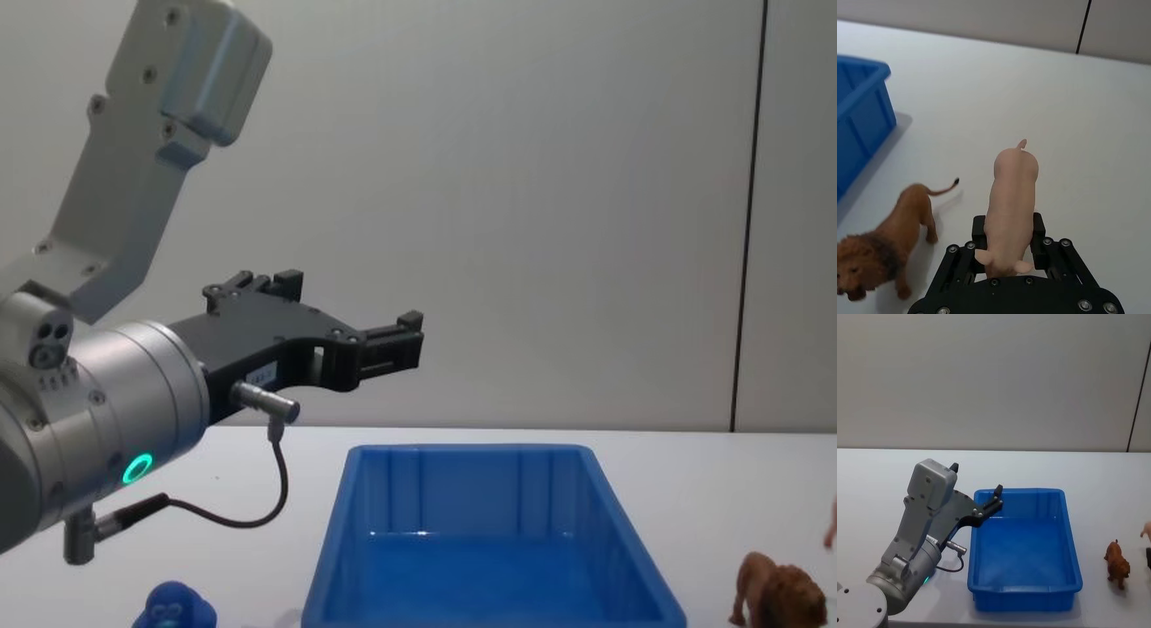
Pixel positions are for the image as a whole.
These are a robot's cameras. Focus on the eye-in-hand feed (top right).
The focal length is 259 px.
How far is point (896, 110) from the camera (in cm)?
32.2
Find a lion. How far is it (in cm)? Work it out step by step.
Position in the image: (890, 242)
Edge pixels: (857, 301), (916, 183)
Apparent size = sqrt((916 - 857)**2 + (301 - 183)**2) = 132 px
Physical size ~ 7.9 cm
Depth = focal length * physical size / apparent size = 259 * 7.9 / 132 = 15.5 cm
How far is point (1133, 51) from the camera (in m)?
0.42
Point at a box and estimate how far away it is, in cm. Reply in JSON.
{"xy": [838, 117], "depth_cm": 20.4}
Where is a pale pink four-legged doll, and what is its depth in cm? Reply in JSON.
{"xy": [1011, 190], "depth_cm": 15.7}
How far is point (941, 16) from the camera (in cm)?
46.4
